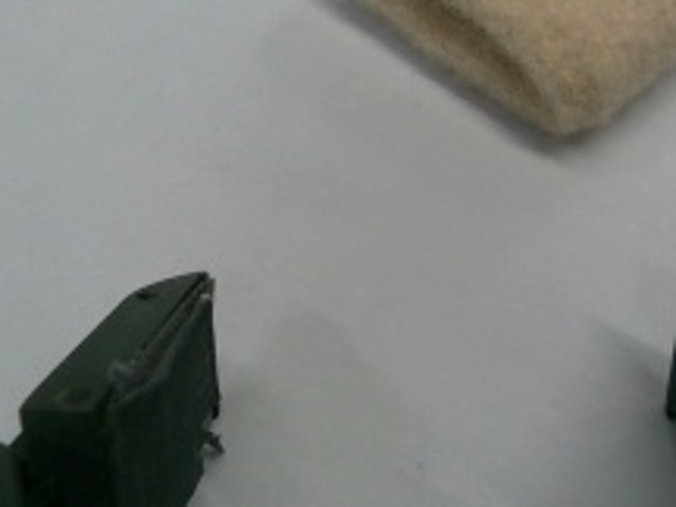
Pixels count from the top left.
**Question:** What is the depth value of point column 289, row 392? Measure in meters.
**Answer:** Around 0.108 m.

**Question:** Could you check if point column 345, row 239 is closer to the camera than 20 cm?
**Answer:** Yep.

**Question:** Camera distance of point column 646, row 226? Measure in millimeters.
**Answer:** Around 119 mm.

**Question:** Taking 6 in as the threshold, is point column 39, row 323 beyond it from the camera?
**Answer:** Nope.

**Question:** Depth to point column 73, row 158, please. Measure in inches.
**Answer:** Around 5.4 in.

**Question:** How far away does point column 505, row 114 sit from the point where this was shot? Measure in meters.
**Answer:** Around 0.135 m.

